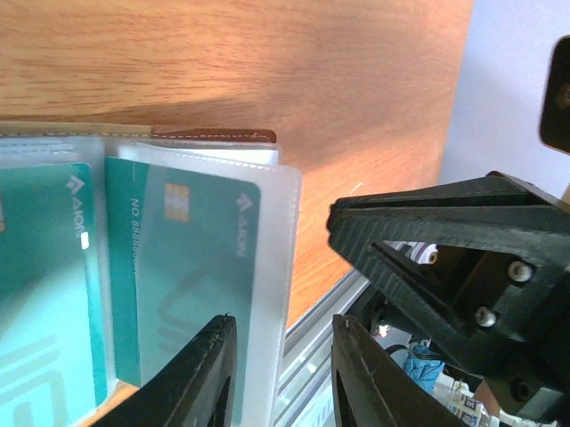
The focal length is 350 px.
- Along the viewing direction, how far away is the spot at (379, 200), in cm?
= 13.4
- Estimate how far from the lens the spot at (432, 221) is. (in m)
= 0.118
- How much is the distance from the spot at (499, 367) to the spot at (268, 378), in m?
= 0.088
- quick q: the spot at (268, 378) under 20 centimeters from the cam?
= yes
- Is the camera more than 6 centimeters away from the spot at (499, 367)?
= yes
